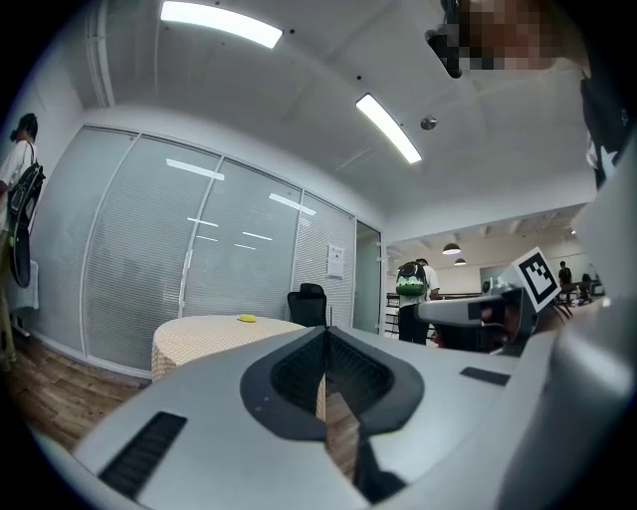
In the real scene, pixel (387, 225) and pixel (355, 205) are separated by 103cm, point to point.
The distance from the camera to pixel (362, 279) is 291cm.
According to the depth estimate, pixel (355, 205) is 265cm from the camera.
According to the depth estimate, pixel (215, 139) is 127cm from the camera.
